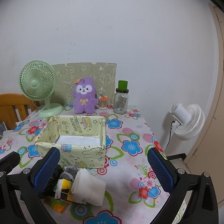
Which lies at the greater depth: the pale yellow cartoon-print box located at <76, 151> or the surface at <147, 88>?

surface at <147, 88>

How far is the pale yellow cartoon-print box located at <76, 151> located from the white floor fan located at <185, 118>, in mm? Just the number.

706

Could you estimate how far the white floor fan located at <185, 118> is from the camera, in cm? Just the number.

60.7

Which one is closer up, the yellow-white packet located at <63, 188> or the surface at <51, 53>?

yellow-white packet located at <63, 188>

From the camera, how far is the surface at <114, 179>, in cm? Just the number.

25.5

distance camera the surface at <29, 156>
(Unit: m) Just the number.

0.270

